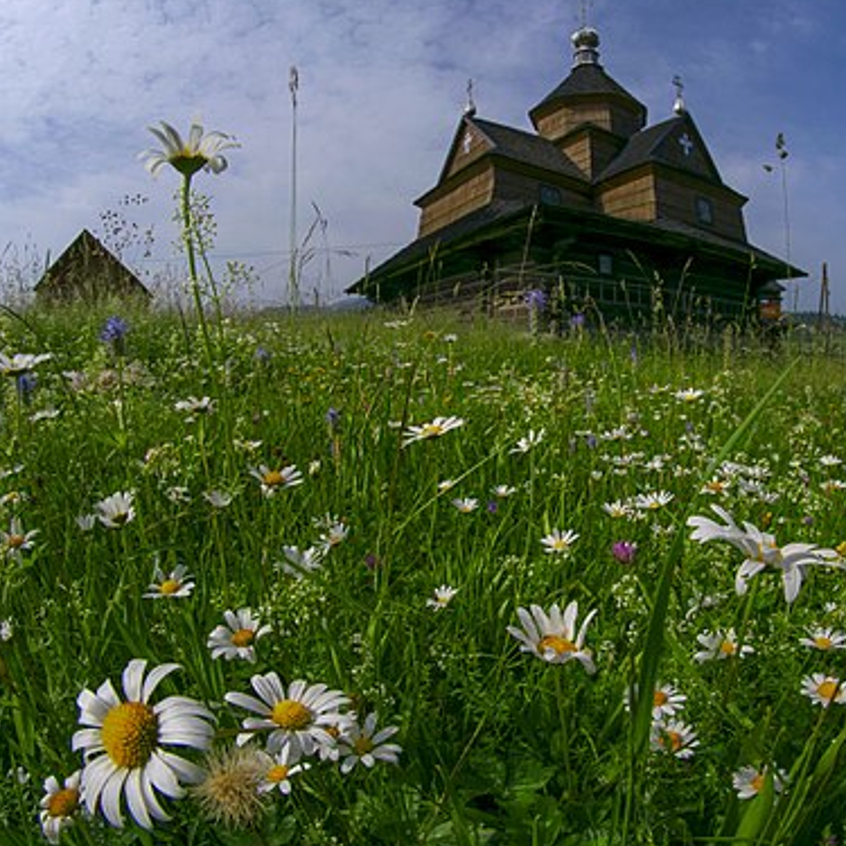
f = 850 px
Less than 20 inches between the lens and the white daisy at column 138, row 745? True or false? True.
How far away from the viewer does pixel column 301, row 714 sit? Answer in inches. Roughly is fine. 10 inches.
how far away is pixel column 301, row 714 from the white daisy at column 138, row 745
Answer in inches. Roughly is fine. 2 inches.
